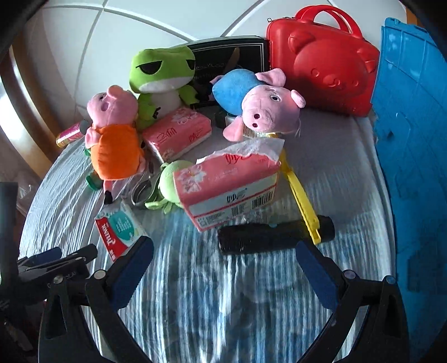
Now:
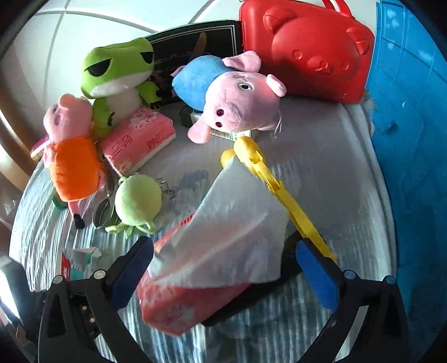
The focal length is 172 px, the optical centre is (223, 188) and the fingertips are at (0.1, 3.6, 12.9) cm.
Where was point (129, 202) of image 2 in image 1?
[173, 182]
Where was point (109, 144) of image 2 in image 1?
[153, 134]
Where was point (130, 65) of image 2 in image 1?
[178, 69]
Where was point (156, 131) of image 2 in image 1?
[197, 127]
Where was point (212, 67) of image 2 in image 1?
[248, 79]
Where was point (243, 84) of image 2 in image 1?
[273, 96]
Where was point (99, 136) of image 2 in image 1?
[140, 127]
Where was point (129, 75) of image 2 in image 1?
[176, 77]
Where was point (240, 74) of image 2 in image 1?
[270, 87]
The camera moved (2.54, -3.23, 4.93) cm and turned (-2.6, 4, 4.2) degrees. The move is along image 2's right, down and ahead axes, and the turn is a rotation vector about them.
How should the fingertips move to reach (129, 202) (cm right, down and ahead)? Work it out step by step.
Match in image 1: (173, 182)
Lens distortion: too large to triangulate
Depth by eye ≈ 17.6 cm
Right of the camera ≈ -10.7 cm
Down from the camera ≈ 1.5 cm
Offset = (right, down, depth) - fingertips = (-10.7, 1.5, 17.6) - (0.1, 3.6, 12.9) = (-10.8, -2.1, 4.7) cm
Between the fingers? no
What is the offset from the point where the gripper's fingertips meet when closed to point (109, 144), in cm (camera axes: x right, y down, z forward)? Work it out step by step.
Match in image 1: (153, 134)
Lens distortion: too large to triangulate
Depth by eye ≈ 22.0 cm
Right of the camera ≈ -17.9 cm
Down from the camera ≈ -6.9 cm
Offset = (right, down, depth) - fingertips = (-17.9, -6.9, 22.0) - (0.1, 3.6, 12.9) = (-18.0, -10.5, 9.1) cm
Between the fingers? no
